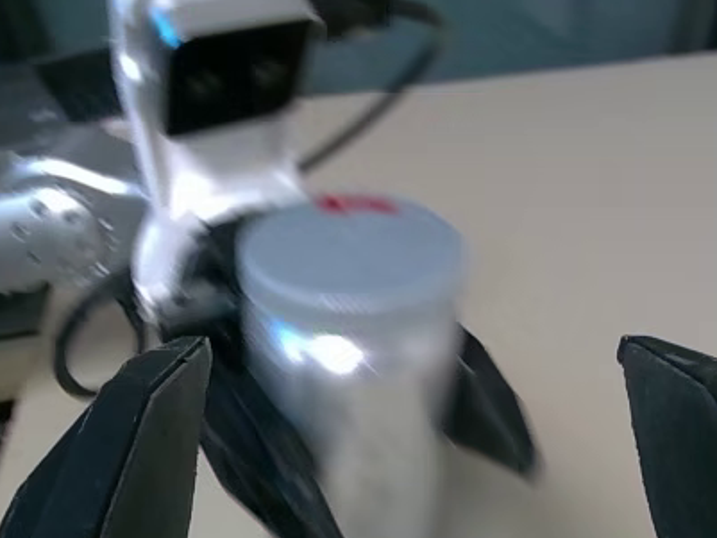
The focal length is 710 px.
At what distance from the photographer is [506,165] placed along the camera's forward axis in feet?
2.00

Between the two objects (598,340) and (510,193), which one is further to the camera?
(510,193)

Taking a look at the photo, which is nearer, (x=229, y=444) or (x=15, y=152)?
(x=229, y=444)

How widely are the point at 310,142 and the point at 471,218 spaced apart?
0.21 metres

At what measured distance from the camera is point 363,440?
0.594 ft

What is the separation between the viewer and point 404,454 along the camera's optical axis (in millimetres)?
189

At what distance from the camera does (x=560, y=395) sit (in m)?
0.36

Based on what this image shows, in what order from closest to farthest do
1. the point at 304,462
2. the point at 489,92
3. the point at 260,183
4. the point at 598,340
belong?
the point at 304,462, the point at 260,183, the point at 598,340, the point at 489,92

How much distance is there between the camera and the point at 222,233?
235 millimetres

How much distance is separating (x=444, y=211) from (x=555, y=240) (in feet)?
0.29

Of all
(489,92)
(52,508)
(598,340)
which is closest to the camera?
(52,508)

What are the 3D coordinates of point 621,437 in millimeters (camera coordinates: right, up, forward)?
(128, -82, 336)

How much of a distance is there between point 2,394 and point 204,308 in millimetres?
1251

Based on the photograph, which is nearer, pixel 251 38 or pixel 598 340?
pixel 251 38

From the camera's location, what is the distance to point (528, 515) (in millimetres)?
301

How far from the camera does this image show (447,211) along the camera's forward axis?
1.787ft

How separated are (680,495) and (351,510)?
0.372 ft

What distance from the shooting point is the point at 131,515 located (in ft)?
0.27

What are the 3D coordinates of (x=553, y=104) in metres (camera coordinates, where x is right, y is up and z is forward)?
(0.197, 0.166, 0.724)

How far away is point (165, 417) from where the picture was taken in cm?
9.8

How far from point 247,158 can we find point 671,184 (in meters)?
0.42

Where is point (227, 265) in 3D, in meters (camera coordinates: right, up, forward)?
(-0.041, 0.001, 0.220)

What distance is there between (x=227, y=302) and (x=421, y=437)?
0.07 m
